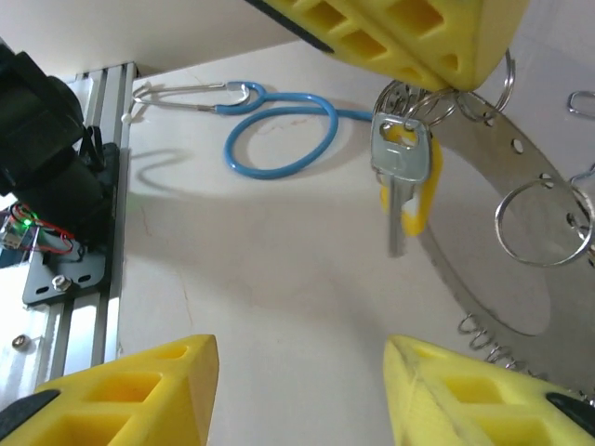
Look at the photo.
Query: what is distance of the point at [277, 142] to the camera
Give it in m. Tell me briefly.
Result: Depth: 0.397 meters.
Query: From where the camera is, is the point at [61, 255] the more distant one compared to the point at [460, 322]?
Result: yes
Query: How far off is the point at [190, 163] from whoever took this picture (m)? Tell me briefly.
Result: It's 0.390 meters away.
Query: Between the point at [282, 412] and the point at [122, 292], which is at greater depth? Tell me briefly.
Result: The point at [122, 292] is farther.
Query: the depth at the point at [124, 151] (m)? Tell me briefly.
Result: The point at [124, 151] sits about 0.419 meters away.
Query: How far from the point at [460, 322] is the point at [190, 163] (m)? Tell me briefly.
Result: My estimate is 0.297 meters.
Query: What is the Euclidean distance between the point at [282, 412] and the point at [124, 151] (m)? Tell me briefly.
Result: My estimate is 0.335 meters.
